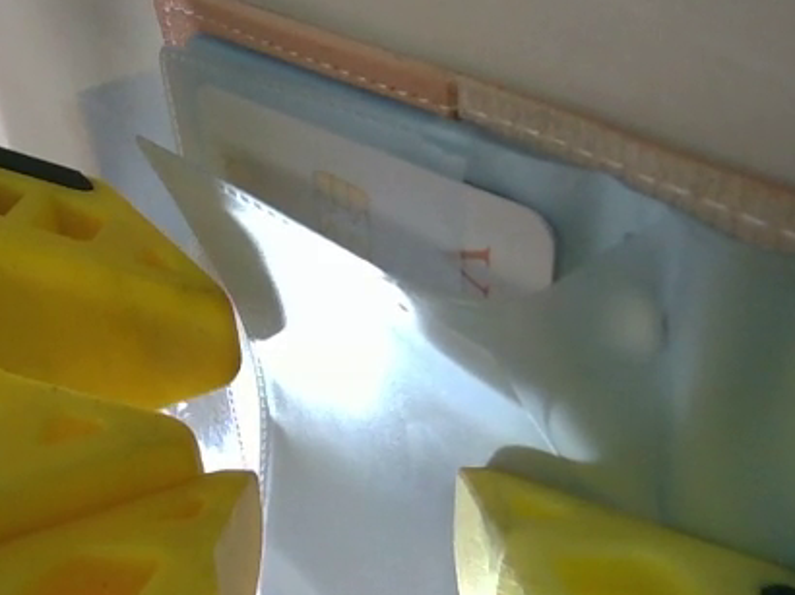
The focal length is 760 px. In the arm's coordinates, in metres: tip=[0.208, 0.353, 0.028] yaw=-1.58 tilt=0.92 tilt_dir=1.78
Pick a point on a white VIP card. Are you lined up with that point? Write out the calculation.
White VIP card: pixel (441, 233)
Going straight down, the gripper lands at: (435, 451)
Error right in the picture ≈ -0.002 m
Error up in the picture ≈ 0.035 m
Picture right, in the arm's axes = (cos(yaw), sin(yaw)) = (cos(-1.58), sin(-1.58)) = (-0.009, -1.000)
Picture up, in the arm's axes = (-sin(yaw), cos(yaw)) = (1.000, -0.009)
Move = error right × picture right + error up × picture up = -0.002 × (-0.009, -1.000) + 0.035 × (1.000, -0.009) = (0.035, 0.002) m
Target = tip + move = (0.208, 0.353) + (0.035, 0.002) = (0.243, 0.355) m
Distance to move = √(0.035² + 0.002²) = 0.035 m
Lined up (within 0.02 m)? 0.035 ≥ 0.02, so no
